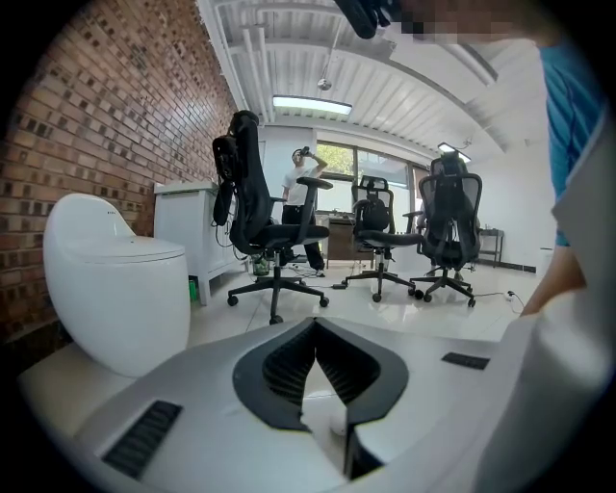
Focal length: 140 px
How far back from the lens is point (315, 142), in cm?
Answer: 259.9 centimeters
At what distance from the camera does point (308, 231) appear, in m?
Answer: 0.857 meters
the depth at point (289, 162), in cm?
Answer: 257.9 centimeters
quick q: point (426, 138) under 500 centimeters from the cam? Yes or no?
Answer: yes
